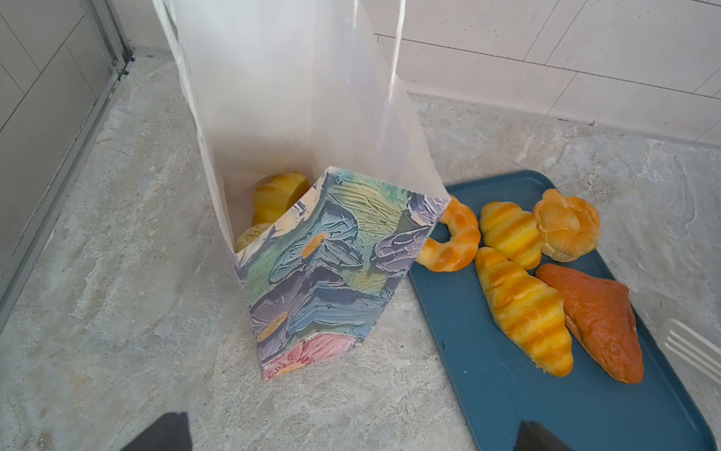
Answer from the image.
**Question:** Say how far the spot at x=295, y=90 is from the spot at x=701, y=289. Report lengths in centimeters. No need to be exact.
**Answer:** about 61 cm

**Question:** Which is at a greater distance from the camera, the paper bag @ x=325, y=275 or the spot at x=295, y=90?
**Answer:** the spot at x=295, y=90

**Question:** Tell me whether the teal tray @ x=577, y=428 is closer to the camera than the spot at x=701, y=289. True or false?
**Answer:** true

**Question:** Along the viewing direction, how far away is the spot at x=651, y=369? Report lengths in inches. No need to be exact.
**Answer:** about 17 in

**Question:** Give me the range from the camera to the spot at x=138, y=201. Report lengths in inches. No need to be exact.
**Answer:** about 17 in

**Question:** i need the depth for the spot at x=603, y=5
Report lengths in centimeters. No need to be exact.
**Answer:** about 51 cm

